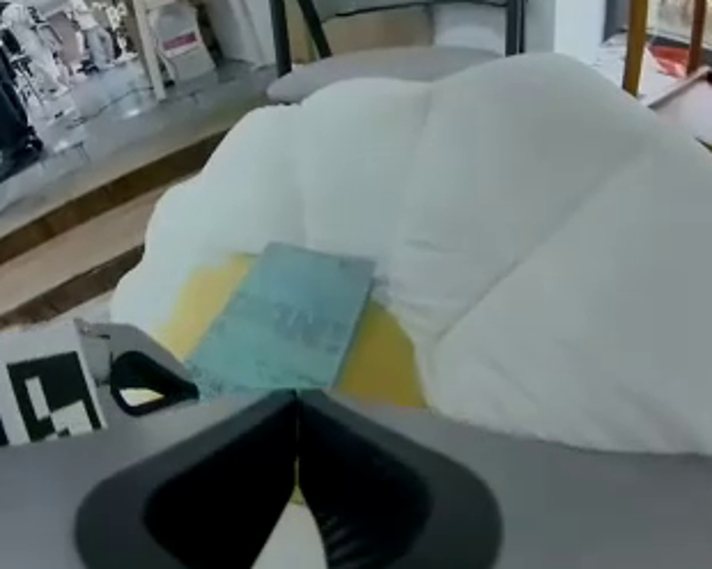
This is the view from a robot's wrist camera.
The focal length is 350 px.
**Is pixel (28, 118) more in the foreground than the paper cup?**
not visible

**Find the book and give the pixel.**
(285, 317)

